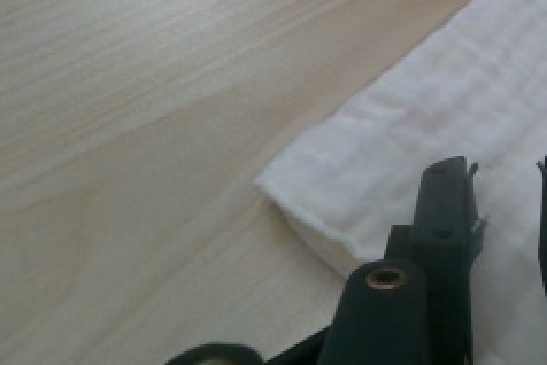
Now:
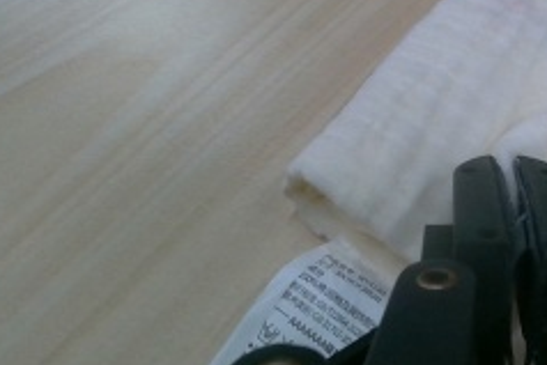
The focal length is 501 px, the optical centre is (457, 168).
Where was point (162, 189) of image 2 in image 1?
[294, 231]
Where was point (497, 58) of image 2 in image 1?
out of view
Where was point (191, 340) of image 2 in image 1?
out of view
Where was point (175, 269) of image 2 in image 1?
[308, 317]
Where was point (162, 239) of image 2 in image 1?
[294, 284]
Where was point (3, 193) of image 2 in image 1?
[141, 214]
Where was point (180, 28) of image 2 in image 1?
[310, 67]
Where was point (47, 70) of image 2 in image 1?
[182, 91]
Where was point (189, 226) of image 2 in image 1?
[321, 273]
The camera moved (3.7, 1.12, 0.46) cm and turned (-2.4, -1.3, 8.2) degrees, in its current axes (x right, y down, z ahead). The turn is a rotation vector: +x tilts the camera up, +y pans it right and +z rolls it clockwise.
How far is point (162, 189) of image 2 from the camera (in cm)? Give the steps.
In image 1: (294, 231)
Lens distortion: small
Corrected for the turn = (294, 231) rotated by (2.4, 1.3, -8.2) degrees = (316, 231)
Parallax in x = 316 - 162 = 154 px
Pixels from centre = 316 - 457 = -141 px
Depth = (focal length * move right - pixels from centre * move ahead) / parallax = (501 * 3.7 - (-141) * 0.46) / 154 = (1853.7 - (-64.86)) / 154 = 1918.56 / 154 = 12.5 cm
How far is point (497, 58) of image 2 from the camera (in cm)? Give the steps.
In image 1: out of view, so can't triangulate
Depth by eye ≈ 13.2 cm
